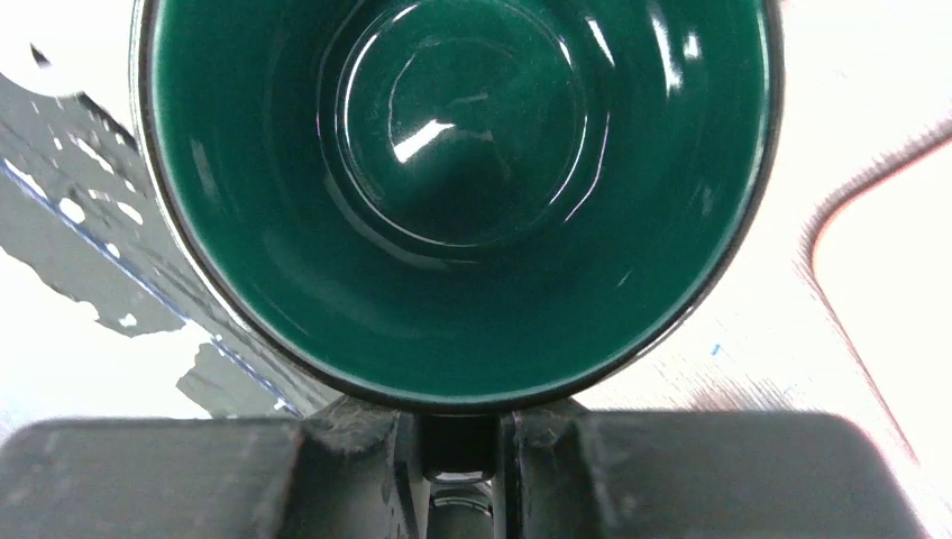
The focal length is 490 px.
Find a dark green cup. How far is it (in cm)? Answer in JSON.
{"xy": [460, 173], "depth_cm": 14.8}
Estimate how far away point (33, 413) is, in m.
0.32
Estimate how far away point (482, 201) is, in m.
0.15
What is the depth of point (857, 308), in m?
0.27
